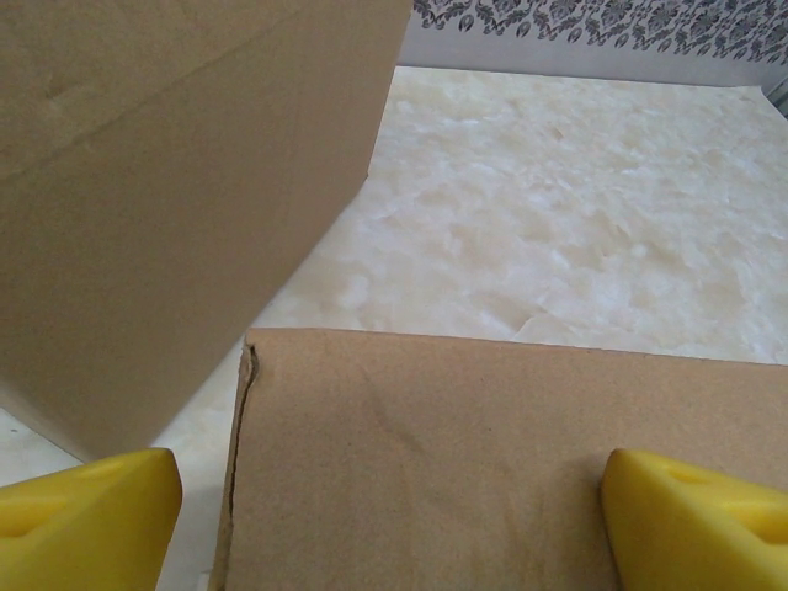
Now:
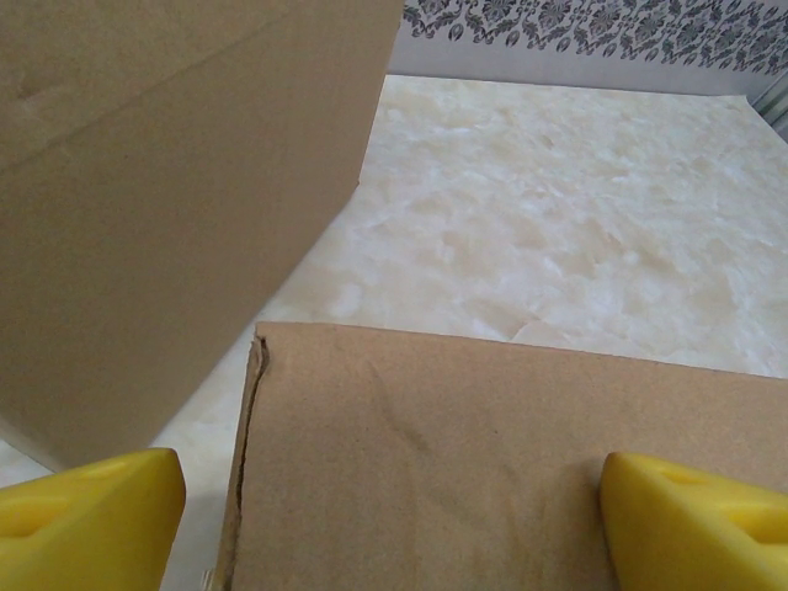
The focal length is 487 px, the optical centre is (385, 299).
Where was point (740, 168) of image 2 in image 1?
[753, 160]
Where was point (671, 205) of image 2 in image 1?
[681, 198]
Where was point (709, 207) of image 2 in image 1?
[720, 200]
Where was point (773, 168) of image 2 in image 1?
[787, 160]
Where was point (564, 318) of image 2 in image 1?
[571, 310]
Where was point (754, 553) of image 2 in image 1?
on the gripper
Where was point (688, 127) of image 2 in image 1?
[701, 119]
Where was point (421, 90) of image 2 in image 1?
[431, 82]
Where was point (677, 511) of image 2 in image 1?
on the gripper
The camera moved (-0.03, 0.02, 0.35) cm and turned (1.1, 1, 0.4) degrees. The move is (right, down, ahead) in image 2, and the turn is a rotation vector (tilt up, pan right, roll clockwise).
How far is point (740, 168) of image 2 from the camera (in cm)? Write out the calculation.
Same point in image 1: (753, 160)
Lens distortion: small
Corrected for the turn = (753, 160) rotated by (-1.1, -1, -0.4) degrees = (737, 169)
Shift in x = 737 - 740 = -3 px, too small to triangulate
Depth by eye ≈ 46.0 cm
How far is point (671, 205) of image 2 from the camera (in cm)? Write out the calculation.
Same point in image 1: (681, 198)
Lens distortion: small
Corrected for the turn = (681, 198) rotated by (-1.1, -1, -0.4) degrees = (668, 207)
Shift in x = 668 - 671 = -3 px, too small to triangulate
Depth by eye ≈ 39.7 cm
